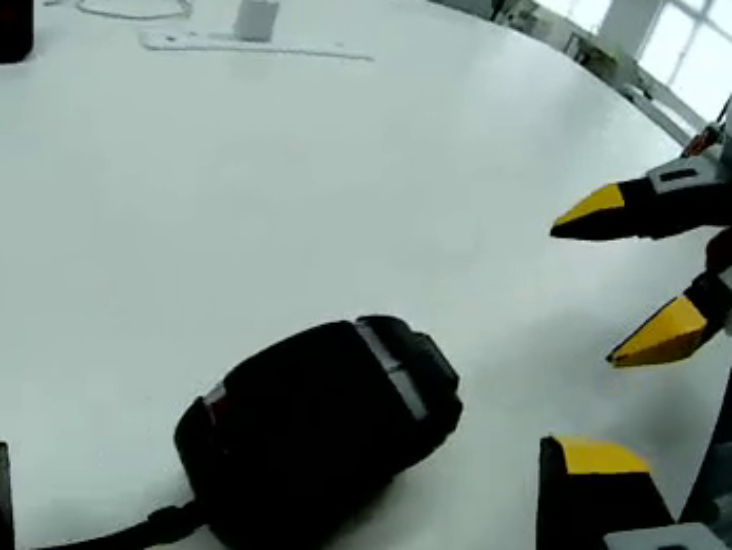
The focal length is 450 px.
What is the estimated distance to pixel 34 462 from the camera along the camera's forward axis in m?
0.125

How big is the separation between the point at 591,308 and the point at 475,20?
941 millimetres

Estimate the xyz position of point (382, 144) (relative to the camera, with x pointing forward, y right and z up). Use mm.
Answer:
(357, 15, 106)

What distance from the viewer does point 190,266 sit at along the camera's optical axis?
0.213 metres

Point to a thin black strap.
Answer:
(104, 546)

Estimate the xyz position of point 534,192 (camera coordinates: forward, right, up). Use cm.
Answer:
(39.5, 15.9, 7.2)

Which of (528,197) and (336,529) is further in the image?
(528,197)

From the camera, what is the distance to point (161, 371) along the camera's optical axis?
17.3 centimetres

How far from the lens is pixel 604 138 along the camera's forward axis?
632 mm

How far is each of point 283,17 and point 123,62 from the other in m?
0.275

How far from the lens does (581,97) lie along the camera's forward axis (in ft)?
2.532

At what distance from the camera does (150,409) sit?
0.527 feet

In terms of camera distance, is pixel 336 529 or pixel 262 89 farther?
pixel 262 89

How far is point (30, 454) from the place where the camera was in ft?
0.416

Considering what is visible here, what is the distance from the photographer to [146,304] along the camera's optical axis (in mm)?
191

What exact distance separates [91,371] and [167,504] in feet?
0.212

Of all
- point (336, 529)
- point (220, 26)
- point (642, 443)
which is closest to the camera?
point (336, 529)

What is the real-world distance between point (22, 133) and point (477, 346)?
32.2cm

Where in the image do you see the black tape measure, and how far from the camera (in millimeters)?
(321,435), 107 millimeters
